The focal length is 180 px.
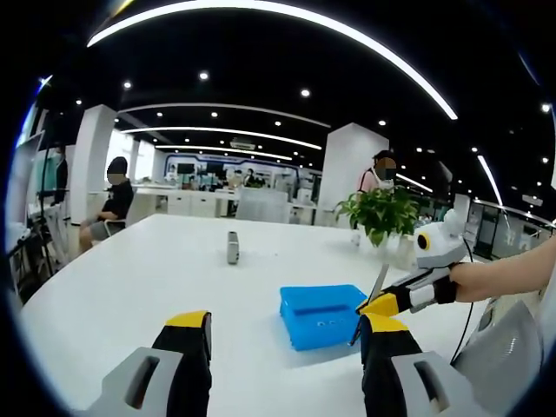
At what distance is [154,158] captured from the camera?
4.63 m

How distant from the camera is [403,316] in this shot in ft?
1.08

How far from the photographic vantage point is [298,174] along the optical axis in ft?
15.62

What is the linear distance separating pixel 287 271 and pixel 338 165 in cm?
316.1

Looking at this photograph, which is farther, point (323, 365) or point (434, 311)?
point (434, 311)

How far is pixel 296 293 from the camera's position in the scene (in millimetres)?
333

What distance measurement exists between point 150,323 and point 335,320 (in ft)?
1.12

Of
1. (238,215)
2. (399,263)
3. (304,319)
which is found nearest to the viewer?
(304,319)

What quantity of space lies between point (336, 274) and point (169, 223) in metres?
0.81

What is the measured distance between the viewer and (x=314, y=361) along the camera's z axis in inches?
8.46

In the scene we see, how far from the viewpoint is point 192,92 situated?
2319 millimetres

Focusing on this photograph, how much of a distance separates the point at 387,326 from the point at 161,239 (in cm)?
72.7

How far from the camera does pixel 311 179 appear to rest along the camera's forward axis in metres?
4.83

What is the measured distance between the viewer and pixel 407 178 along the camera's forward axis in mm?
4364

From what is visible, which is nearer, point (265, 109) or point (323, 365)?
point (323, 365)

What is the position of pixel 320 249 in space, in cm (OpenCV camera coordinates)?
(13.7, 10.3, 77.1)

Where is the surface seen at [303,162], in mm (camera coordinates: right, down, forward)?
(431, -1771, 4874)
